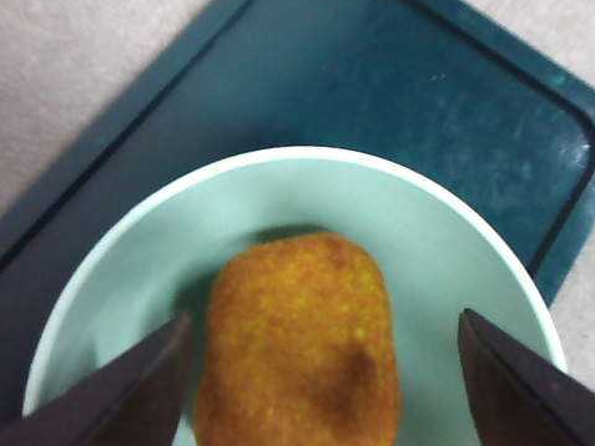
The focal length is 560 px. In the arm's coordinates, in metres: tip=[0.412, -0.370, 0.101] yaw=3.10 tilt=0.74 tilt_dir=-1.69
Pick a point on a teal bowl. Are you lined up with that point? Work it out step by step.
Teal bowl: at (444, 260)
Spot straight below the gripper: (326, 340)
Gap right in the picture: about 0.034 m
Gap up in the picture: about 0.022 m
Picture right, in the arm's axes = (cos(yaw), sin(yaw)) = (cos(3.10), sin(3.10)) = (-0.999, 0.042)
Picture up, in the arm's axes = (-sin(yaw), cos(yaw)) = (-0.042, -0.999)
Move = gap right * picture right + gap up * picture up = 0.034 * (-0.999, 0.042) + 0.022 * (-0.042, -0.999) = (-0.035, -0.021) m
Goal = tip + move = (0.412, -0.370) + (-0.035, -0.021) = (0.377, -0.391) m
Distance to move = sqrt((-0.035)^2 + (-0.021)^2) = 0.041 m
Lined up (within 0.02 m)? 0.041 >= 0.02, so no
